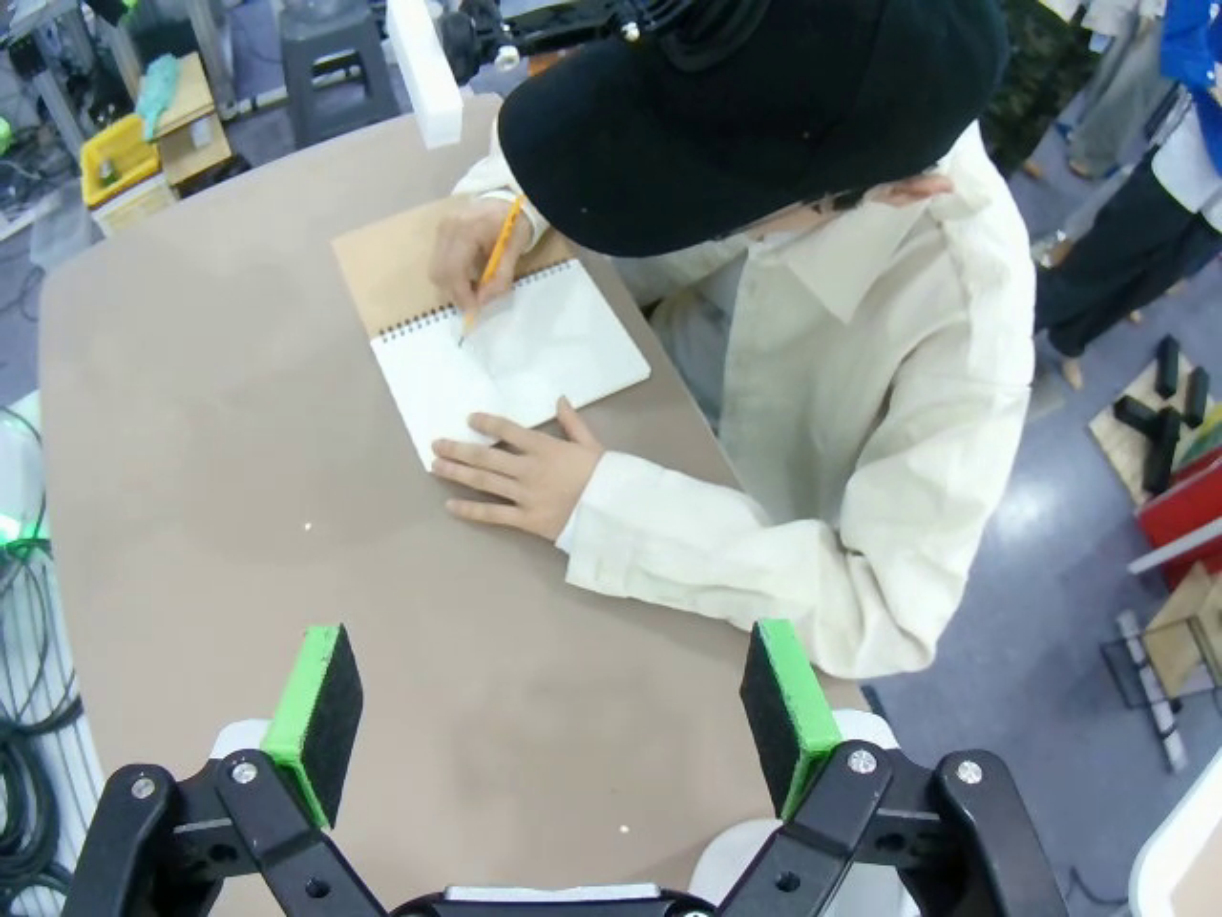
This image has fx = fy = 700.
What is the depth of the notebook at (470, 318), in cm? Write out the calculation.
Physical size ≈ 21.1 cm
Endpoints: (375, 357), (587, 271)
Size in the image = sqrt((587 - 375)^2 + (357 - 271)^2) = 229 px
Depth = focal length * physical size / size in the image = 700 * 21.1 / 229 = 64.5 cm
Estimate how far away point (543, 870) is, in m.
0.440
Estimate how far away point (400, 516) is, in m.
0.531
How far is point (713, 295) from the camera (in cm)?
72.2
